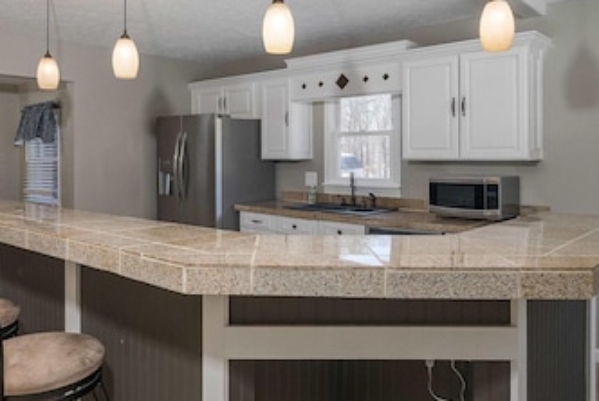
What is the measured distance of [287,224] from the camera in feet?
14.8

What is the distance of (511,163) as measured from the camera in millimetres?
3955

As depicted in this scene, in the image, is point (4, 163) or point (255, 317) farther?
point (4, 163)

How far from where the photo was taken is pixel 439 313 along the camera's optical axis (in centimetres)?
160

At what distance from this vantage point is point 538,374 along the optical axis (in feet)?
6.02

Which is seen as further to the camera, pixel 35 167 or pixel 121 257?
pixel 35 167

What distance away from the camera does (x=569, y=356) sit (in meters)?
2.18

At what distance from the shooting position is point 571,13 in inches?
143

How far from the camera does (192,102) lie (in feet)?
18.4

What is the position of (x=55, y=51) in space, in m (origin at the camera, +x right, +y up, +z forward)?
(-2.15, 1.31, 4.46)

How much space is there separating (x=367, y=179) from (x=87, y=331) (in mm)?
3058

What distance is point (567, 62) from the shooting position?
367cm

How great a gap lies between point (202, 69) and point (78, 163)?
177cm

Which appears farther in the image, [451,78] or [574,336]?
[451,78]

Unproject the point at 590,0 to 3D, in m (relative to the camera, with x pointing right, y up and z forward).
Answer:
(1.88, 1.31, 3.55)

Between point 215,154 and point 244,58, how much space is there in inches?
52.3

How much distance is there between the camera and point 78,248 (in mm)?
1657

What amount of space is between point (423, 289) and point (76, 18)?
11.5 ft

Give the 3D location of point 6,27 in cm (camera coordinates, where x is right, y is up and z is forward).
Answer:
(-234, 137, 399)

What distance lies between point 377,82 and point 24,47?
2.94 meters

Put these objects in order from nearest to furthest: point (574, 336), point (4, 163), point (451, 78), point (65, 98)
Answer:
point (574, 336), point (451, 78), point (65, 98), point (4, 163)

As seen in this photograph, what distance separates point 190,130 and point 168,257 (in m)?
3.50

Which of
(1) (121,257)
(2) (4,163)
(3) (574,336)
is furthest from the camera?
(2) (4,163)
